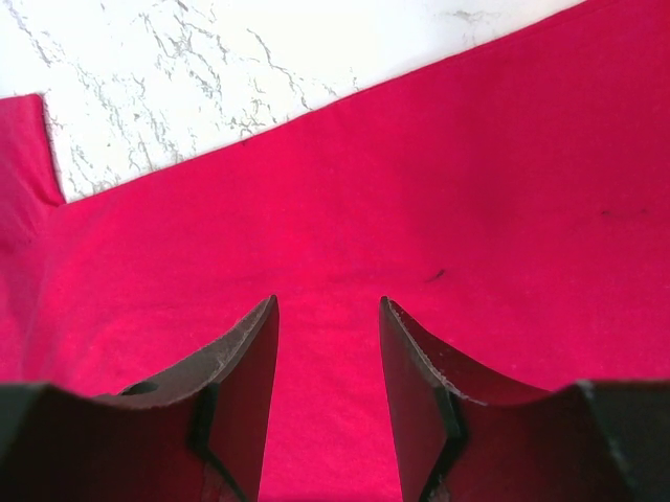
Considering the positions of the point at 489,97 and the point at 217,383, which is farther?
the point at 489,97

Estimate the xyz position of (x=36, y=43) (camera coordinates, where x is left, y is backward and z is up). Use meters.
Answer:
(0.239, -0.326, 0.168)

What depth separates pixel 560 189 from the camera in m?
0.178

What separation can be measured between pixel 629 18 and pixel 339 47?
127 millimetres

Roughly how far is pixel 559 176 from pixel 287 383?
0.190 metres

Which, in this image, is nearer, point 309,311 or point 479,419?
point 479,419

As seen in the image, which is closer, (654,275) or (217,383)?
(217,383)

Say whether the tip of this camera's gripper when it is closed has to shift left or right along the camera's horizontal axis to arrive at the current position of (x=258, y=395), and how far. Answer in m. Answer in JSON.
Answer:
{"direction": "left", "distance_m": 0.018}

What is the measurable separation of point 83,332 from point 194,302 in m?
0.134

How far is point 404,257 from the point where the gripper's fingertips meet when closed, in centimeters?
7.7

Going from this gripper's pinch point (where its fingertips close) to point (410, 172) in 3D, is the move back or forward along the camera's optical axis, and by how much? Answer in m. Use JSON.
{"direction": "forward", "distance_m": 0.056}

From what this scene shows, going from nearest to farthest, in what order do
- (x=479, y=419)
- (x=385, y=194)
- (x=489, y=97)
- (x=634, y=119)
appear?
(x=479, y=419), (x=634, y=119), (x=489, y=97), (x=385, y=194)

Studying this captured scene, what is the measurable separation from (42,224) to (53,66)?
0.424 feet

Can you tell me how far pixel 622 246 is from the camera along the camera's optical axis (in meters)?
0.171

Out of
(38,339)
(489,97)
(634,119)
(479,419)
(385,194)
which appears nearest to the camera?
(479,419)

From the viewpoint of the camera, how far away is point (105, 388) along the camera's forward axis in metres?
0.342

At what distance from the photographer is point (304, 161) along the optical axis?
231mm

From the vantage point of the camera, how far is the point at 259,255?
0.830 ft

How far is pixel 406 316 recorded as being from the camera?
12.4 centimetres

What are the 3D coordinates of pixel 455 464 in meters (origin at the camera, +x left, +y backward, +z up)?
(-0.018, -0.061, -0.032)

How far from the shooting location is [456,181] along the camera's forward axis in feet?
0.644

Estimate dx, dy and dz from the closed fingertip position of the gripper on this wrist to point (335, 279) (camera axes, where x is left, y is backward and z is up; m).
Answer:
(-0.003, -0.083, 0.005)

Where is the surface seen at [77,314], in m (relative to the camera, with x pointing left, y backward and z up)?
(0.215, -0.342, -0.053)

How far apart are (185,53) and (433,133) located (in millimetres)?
172

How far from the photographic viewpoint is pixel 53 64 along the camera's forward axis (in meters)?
0.320

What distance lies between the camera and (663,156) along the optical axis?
161 millimetres

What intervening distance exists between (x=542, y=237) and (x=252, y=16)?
199mm
